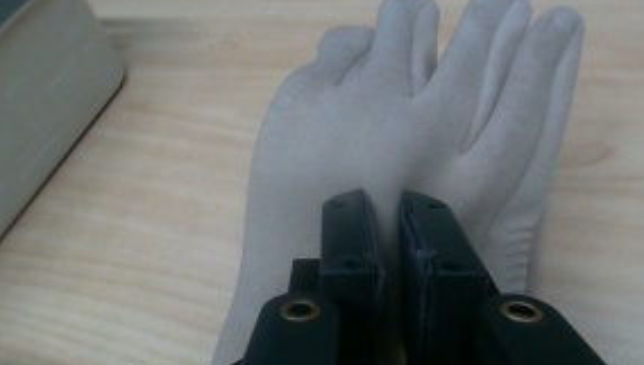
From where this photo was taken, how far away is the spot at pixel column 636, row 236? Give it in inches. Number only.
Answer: 6.9
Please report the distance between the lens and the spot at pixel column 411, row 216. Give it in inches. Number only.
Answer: 3.8
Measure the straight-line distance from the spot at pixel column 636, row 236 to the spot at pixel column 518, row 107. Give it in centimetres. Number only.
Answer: 8.0
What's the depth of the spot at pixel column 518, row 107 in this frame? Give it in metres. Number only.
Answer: 0.138
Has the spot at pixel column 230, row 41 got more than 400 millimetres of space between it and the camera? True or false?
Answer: False.
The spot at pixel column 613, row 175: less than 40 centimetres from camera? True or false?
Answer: True.
